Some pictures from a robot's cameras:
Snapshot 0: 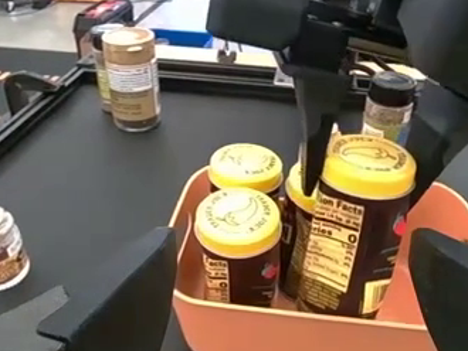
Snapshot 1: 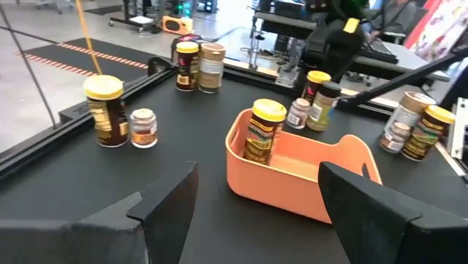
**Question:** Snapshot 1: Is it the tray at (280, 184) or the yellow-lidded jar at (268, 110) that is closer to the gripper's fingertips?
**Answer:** tray

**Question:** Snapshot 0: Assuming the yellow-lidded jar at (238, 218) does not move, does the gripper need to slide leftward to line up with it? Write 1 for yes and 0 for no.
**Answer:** 1

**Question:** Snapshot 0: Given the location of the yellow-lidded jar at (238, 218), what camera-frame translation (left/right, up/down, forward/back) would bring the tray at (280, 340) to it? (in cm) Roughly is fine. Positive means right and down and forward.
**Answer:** (-2, -7, 0)

